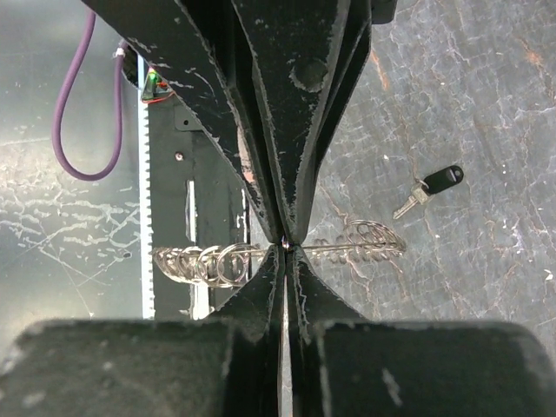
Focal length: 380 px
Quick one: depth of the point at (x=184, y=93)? Roughly 9.3 cm
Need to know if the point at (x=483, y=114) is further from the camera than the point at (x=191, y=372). Yes
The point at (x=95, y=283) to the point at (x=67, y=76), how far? Roughly 25.7 cm
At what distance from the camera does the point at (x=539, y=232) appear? Roughly 40.1 cm
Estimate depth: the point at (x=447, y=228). Roughly 41.3 cm
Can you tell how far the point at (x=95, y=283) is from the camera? Roughly 45.4 cm
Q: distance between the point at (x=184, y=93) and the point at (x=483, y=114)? Roughly 41.8 cm
